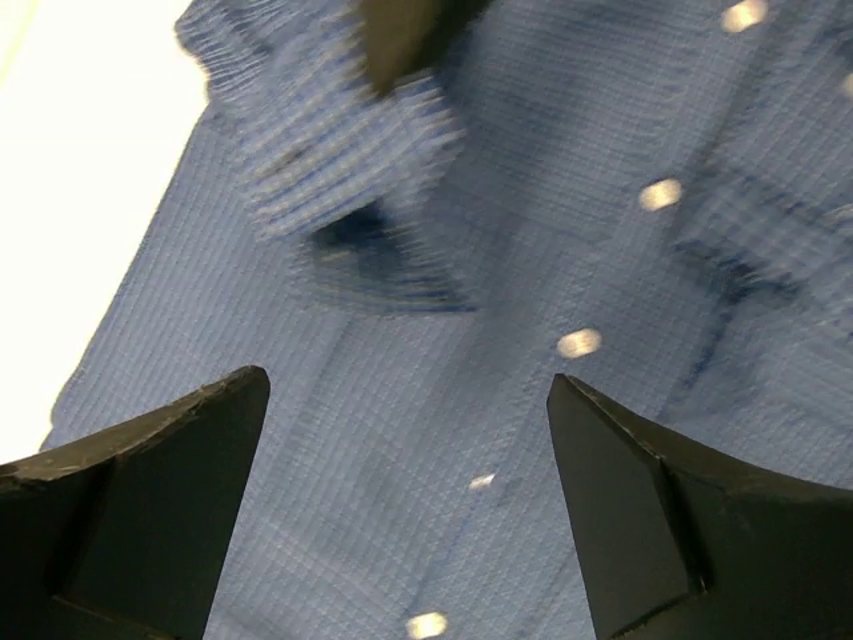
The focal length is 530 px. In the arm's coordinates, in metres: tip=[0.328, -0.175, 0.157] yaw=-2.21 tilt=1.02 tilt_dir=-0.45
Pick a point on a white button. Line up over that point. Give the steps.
White button: pixel (576, 346)
Spot straight below the gripper: (493, 384)
Gap right in the image ~ 0.044 m
Gap up in the image ~ 0.020 m
Image right, in the arm's axes = (cos(yaw), sin(yaw)) = (cos(-2.21), sin(-2.21)) = (-0.597, -0.803)
Image up, in the arm's axes = (-sin(yaw), cos(yaw)) = (0.803, -0.597)
Move = gap right * image right + gap up * image up = 0.044 * (-0.597, -0.803) + 0.020 * (0.803, -0.597) = (-0.010, -0.047) m
New position = tip + move = (0.328, -0.175) + (-0.010, -0.047) = (0.318, -0.222) m
Length of the move = sqrt((-0.010)**2 + (-0.047)**2) = 0.048 m
Lined up to begin with (within 0.02 m)? 0.048 >= 0.02, so no
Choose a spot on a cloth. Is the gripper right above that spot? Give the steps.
Cloth: pixel (404, 503)
Spot straight below the gripper: (493, 384)
Gap right in the image ~ -0.050 m
Gap up in the image ~ -0.066 m
Image right, in the arm's axes = (cos(yaw), sin(yaw)) = (cos(-2.21), sin(-2.21)) = (-0.597, -0.803)
Image up, in the arm's axes = (-sin(yaw), cos(yaw)) = (0.803, -0.597)
Move = gap right * image right + gap up * image up = -0.050 * (-0.597, -0.803) + (-0.066) * (0.803, -0.597) = (-0.023, 0.080) m
New position = tip + move = (0.328, -0.175) + (-0.023, 0.080) = (0.305, -0.095) m
Length of the move = sqrt((-0.023)**2 + 0.080**2) = 0.083 m
Lined up (within 0.02 m)? 0.083 >= 0.02, so no
